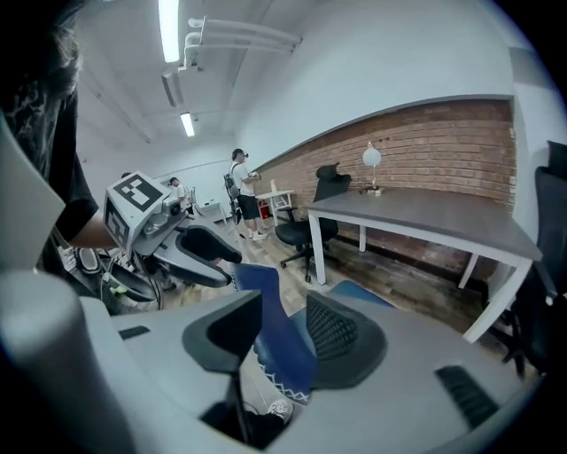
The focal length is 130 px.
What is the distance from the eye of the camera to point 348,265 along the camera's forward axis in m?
1.273

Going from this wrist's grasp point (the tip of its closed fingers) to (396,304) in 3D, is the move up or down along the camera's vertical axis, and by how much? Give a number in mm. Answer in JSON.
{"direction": "down", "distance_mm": 539}

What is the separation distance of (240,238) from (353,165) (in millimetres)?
2309

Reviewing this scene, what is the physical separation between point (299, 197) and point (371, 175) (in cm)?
131.1

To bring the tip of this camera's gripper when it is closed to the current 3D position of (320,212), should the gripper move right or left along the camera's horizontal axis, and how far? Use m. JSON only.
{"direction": "right", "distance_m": 0.240}

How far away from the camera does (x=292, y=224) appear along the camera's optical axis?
1.462 metres

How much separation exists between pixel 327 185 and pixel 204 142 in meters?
4.281

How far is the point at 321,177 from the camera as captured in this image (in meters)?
1.424

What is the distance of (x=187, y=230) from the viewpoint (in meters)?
0.177

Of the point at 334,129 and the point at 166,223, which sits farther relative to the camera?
the point at 334,129

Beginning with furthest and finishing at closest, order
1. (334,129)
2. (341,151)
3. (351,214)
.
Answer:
(341,151)
(334,129)
(351,214)

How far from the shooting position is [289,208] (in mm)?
1515

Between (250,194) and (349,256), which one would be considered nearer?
(349,256)

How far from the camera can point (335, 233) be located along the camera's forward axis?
4.014ft

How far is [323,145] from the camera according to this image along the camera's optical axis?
4.866 ft

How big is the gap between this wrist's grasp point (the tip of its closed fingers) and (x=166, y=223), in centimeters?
16.8

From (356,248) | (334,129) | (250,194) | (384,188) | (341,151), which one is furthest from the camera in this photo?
(250,194)

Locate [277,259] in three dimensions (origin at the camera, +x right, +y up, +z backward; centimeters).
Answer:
(-7.3, -44.4, -168.4)

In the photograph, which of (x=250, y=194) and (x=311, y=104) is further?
(x=250, y=194)

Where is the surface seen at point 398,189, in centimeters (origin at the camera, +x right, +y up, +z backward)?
(95.5, 29.7, -88.6)

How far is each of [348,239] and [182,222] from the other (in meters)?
1.784

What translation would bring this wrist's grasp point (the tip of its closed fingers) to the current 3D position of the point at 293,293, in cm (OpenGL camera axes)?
(9.8, -55.9, -99.6)

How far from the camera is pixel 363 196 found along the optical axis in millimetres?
855

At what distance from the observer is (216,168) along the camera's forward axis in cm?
387.5

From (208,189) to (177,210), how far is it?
4.525 m

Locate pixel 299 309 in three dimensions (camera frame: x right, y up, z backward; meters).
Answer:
(0.123, -0.661, -0.943)

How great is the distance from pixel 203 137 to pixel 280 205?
3.693 metres
